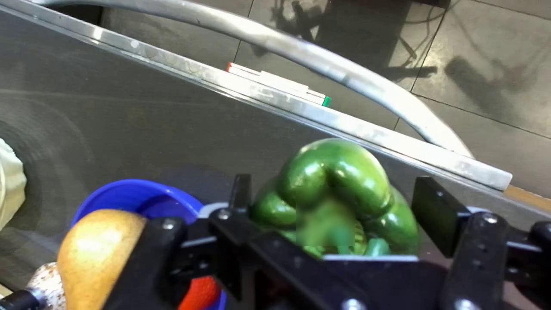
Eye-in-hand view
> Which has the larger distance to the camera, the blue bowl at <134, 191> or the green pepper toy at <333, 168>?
The blue bowl.
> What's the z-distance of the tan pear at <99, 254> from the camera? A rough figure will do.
0.22 m.
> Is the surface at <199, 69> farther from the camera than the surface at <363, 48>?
No.
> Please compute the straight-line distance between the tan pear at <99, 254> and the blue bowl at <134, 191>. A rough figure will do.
0.05 m.
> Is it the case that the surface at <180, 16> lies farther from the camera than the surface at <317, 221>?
Yes.
